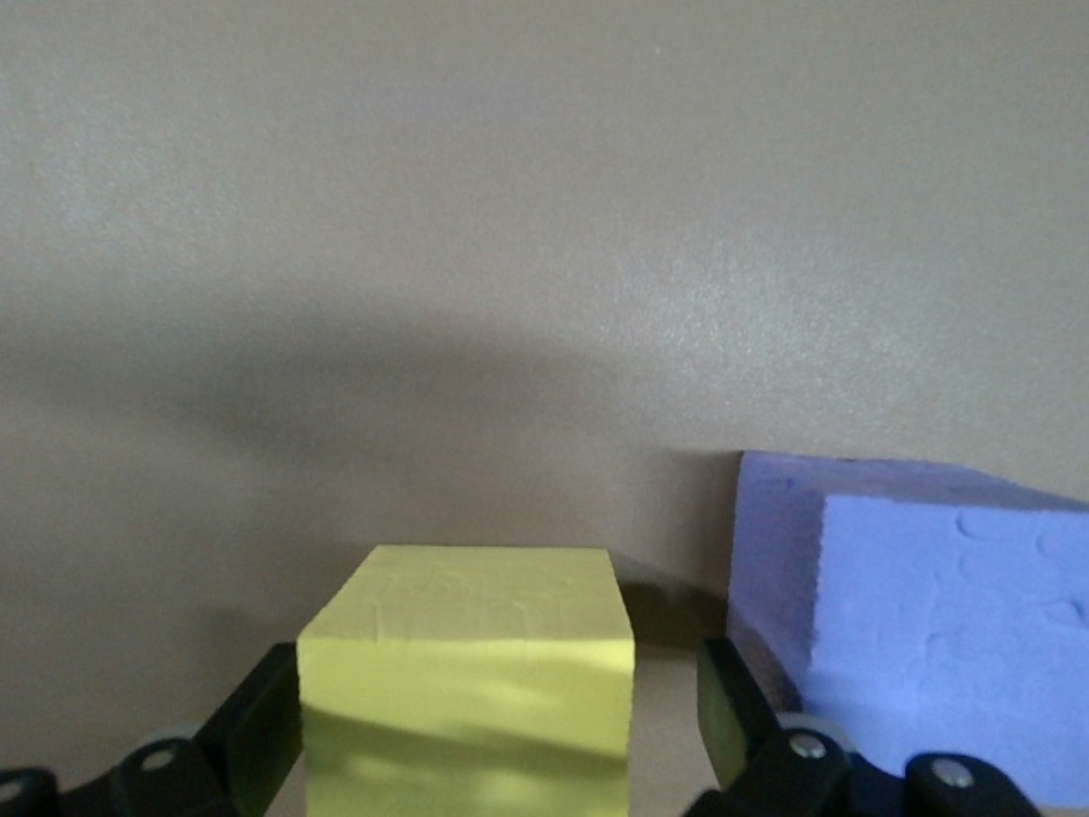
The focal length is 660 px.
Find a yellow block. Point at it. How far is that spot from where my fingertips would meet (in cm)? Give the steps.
Where the fingertips would meet: at (505, 651), depth ≈ 16.4 cm
Yellow block: at (467, 671), depth ≈ 11.9 cm
Ahead = object depth - fingertip depth = 11.9 - 16.4 = -4.5 cm
Right of the fingertips ≈ -0.4 cm
Down from the fingertips ≈ -1.3 cm
Distance = √(ahead² + right² + down²) = √((-4.5)² + (-0.4)² + (-1.3)²) = 4.7 cm
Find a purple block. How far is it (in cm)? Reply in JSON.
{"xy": [909, 596], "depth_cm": 12.0}
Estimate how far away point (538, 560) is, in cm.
16.7
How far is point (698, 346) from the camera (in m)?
0.175
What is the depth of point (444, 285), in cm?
17.4
